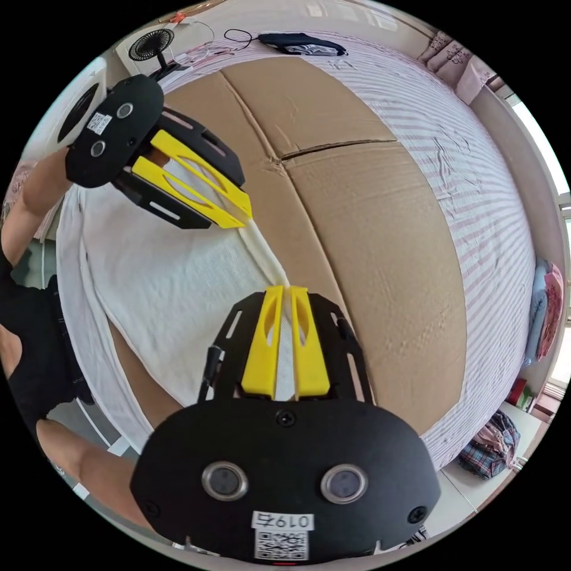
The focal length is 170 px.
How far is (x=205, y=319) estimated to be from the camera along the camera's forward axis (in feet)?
0.751

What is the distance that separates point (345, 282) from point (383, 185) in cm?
20.1

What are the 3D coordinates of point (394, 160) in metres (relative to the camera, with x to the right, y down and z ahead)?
(0.226, -0.268, 0.244)

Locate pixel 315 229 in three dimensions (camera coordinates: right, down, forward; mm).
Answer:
(42, -88, 239)

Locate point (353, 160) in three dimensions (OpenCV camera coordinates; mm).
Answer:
(123, -237, 240)

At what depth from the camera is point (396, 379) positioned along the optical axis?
0.824ft

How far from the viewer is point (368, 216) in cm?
24.2

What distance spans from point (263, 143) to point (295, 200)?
0.460 ft

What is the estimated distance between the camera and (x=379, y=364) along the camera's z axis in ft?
0.812

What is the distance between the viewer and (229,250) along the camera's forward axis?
227 mm

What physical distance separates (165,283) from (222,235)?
0.399ft

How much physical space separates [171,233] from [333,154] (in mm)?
313

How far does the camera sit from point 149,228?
0.220m

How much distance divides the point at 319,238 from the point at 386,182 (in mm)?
187

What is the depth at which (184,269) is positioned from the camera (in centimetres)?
22.5

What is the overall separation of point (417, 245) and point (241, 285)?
0.316 m

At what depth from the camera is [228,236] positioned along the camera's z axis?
0.226m

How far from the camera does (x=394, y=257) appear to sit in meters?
0.246
